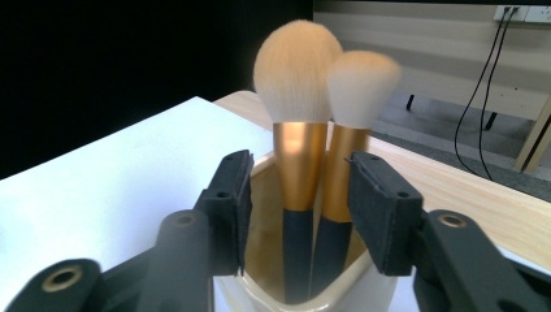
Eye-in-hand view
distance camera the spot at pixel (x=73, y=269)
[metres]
0.055

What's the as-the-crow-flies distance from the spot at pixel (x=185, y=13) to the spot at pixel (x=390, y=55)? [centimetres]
89.6

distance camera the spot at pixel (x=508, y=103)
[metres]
1.063

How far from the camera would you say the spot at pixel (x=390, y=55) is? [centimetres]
127.8

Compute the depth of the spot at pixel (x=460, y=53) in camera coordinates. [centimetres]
108.1

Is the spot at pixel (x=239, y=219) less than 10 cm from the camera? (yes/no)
yes

